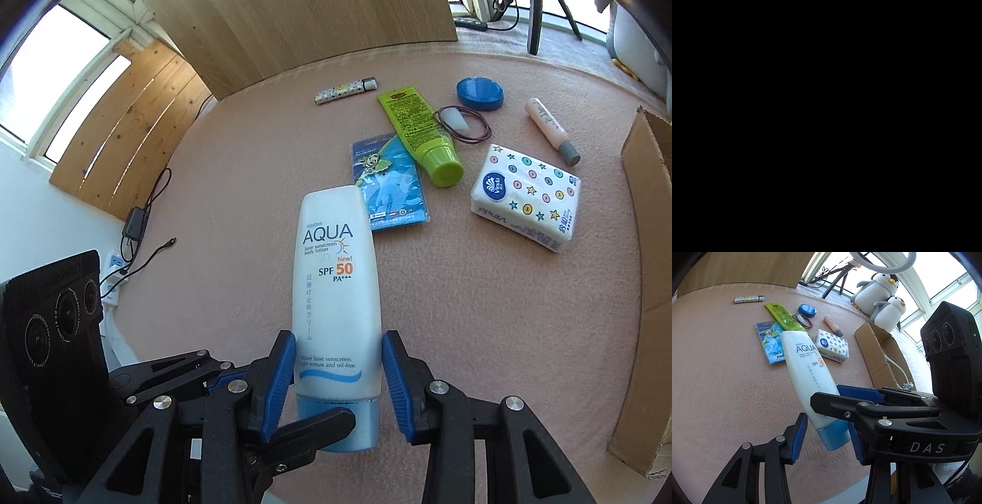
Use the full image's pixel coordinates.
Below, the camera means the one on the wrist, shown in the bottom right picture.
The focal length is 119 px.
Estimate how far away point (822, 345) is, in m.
0.218
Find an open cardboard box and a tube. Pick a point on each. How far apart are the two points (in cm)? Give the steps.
Open cardboard box: at (883, 356), depth: about 25.9 cm
Tube: at (809, 376), depth: about 11.1 cm
Difference across the image: about 16.2 cm
Depth difference = 25.9 - 11.1 = 14.8 cm
Straight-line distance = sqrt(difference across the image^2 + depth difference^2) = sqrt(16.2^2 + 14.8^2) = 21.9 cm
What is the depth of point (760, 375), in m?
0.163
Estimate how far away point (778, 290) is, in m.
0.267
